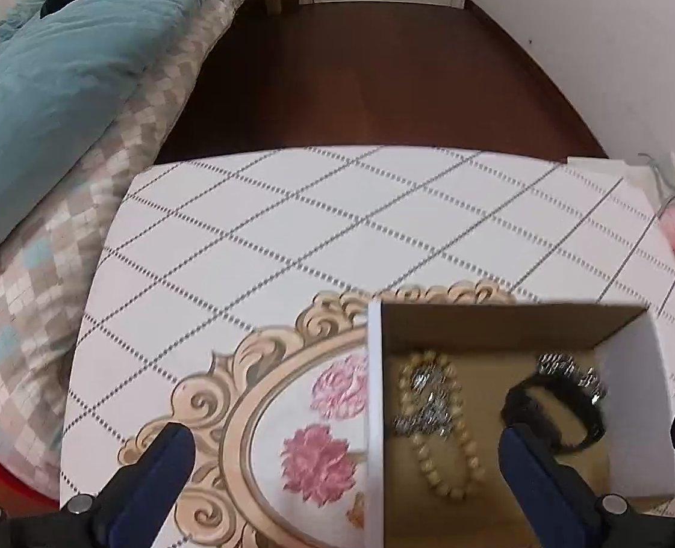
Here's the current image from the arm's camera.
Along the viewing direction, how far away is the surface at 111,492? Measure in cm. 6.4
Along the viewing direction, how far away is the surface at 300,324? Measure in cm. 24.4
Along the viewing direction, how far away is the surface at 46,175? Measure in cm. 27.4
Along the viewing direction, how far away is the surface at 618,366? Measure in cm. 19.1
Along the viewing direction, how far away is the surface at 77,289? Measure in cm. 29.0
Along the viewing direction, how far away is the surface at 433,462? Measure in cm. 19.0
